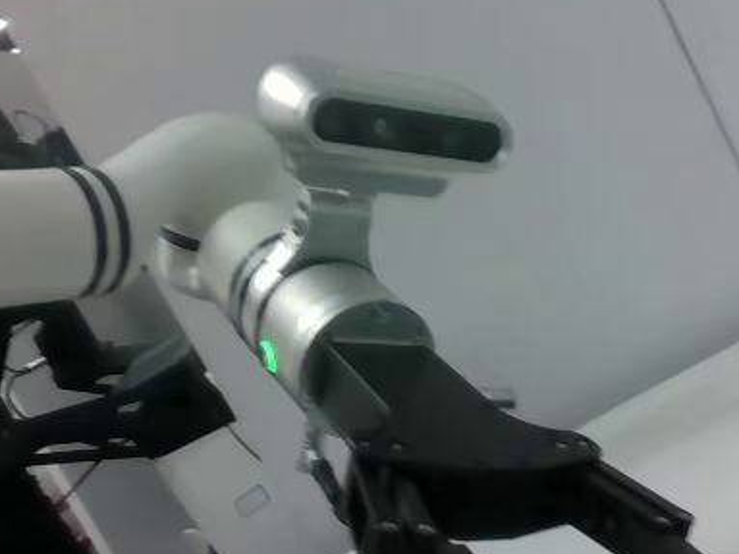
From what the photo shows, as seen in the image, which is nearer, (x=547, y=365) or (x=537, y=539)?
(x=537, y=539)

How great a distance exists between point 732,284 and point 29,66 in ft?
1.596

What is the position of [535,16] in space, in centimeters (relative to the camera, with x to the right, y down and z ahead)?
(10.7, -16.9, 75.5)

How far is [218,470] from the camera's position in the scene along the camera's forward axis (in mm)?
1357

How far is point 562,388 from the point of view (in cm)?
80.8

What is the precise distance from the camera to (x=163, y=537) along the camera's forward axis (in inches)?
96.95

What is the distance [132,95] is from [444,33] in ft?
0.672

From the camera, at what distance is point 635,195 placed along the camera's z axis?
0.781 m

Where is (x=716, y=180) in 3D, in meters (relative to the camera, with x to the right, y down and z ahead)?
(0.234, -0.065, 0.781)

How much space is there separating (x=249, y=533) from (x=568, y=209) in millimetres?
744

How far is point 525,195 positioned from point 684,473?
0.229 meters

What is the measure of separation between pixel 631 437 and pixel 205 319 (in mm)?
288

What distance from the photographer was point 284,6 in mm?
750

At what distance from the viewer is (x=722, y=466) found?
2.028ft

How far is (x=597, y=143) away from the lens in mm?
773

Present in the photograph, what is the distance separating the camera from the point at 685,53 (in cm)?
76.3

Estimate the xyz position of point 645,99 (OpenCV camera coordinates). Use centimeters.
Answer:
(18.2, -11.7, 76.8)

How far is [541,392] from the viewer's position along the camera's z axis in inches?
31.80

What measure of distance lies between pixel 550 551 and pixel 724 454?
0.354ft

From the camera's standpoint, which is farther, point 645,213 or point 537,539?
point 645,213
